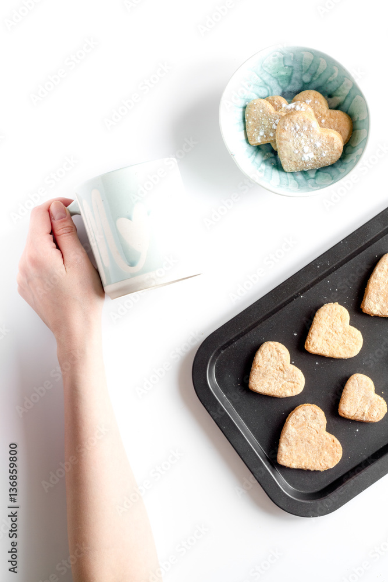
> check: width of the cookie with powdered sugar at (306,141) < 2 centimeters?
No.
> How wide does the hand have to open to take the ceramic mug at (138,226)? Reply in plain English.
It's about 8.9 centimeters across.
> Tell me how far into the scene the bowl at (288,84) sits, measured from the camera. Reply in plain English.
Approximately 49.4 centimeters.
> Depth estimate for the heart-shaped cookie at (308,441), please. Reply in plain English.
51.0 centimeters, roughly.
